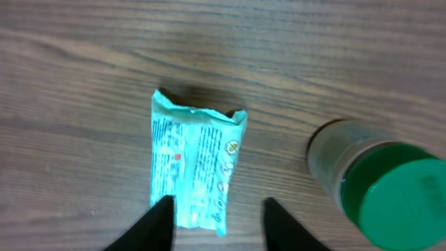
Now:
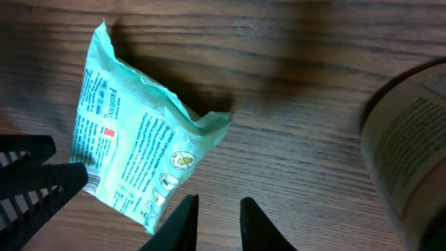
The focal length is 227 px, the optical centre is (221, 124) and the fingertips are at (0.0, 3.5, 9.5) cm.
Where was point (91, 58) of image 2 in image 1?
[155, 113]
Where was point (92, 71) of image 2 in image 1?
[159, 119]
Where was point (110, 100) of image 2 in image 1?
[176, 131]
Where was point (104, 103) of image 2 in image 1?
[172, 135]
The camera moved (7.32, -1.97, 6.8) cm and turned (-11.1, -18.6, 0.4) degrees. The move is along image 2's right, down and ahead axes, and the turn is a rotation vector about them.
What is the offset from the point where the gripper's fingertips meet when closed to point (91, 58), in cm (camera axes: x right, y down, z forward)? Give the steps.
Match in image 1: (155, 113)
Lens distortion: small
With the camera's turn undone = (155, 113) rotated by (11.1, 18.6, -0.4) degrees = (230, 69)
Shift in x = 230 − 91 = 139 px
Pixels from centre = 230 − 221 = 9 px
Depth = (focal length × move right − pixels from centre × move ahead) / shift = (227 × 7.32 − 9 × 6.8) / 139 = (1661.64 − 61.2) / 139 = 1600.44 / 139 = 11.5 cm
Right of the camera = (x − centre x) × depth / focal length = (91 − 221) × 11.5 / 227 = -6.6 cm
Down from the camera = (y − centre y) × depth / focal length = (58 − 124) × 11.5 / 227 = -3.3 cm
Offset = (right, down, depth) − fingertips = (-6.6, -3.3, 11.5) − (0.0, 3.5, 9.5) = (-6.6, -6.8, 2.0) cm
Would the fingertips close on that exact spot? no
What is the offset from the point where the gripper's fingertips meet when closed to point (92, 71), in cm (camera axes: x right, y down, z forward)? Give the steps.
Match in image 1: (159, 119)
Lens distortion: small
With the camera's turn undone = (159, 119) rotated by (11.1, 18.6, -0.4) degrees = (234, 75)
Shift in x = 234 − 92 = 142 px
Pixels from centre = 234 − 221 = 13 px
Depth = (focal length × move right − pixels from centre × move ahead) / shift = (227 × 7.32 − 13 × 6.8) / 142 = (1661.64 − 88.4) / 142 = 1573.24 / 142 = 11.1 cm
Right of the camera = (x − centre x) × depth / focal length = (92 − 221) × 11.1 / 227 = -6.3 cm
Down from the camera = (y − centre y) × depth / focal length = (71 − 124) × 11.1 / 227 = -2.6 cm
Offset = (right, down, depth) − fingertips = (-6.3, -2.6, 11.1) − (0.0, 3.5, 9.5) = (-6.3, -6.1, 1.6) cm
Would the fingertips close on that exact spot? no
